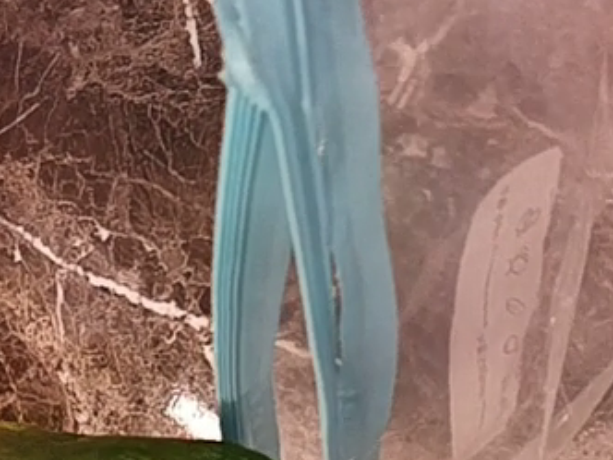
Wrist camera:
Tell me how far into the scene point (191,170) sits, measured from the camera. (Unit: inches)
12.2 inches

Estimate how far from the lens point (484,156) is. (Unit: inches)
9.9 inches

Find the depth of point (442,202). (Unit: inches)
10.0 inches

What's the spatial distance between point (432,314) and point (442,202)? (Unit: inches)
1.8 inches

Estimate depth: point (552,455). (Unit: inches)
8.7 inches

